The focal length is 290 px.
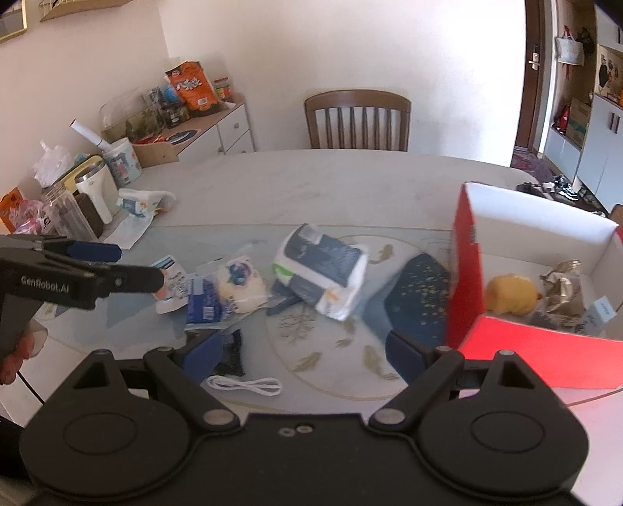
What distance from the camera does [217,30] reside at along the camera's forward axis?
0.925 metres

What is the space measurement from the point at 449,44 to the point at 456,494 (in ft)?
4.470

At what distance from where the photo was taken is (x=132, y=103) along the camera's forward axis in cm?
82.2

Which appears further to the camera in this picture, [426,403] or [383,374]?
[383,374]

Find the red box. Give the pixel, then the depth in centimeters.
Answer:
(463, 273), 27.0 centimeters

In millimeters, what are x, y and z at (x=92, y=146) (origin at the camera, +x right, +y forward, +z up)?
(-654, 649, 367)

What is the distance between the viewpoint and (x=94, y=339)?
340 mm

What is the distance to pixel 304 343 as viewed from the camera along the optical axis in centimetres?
31.4

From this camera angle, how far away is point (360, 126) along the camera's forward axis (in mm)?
1181

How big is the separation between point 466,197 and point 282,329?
0.876ft

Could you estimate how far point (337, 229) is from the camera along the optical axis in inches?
17.61

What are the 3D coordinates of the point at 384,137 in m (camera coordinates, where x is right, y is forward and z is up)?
(0.349, 1.170, 0.577)

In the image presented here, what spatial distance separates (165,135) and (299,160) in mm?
653

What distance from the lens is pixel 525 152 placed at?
2244 mm

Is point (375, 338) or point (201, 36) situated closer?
point (375, 338)

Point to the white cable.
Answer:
(245,385)

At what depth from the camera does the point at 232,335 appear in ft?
0.998

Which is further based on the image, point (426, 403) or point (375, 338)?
point (375, 338)

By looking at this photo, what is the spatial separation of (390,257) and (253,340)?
0.215m
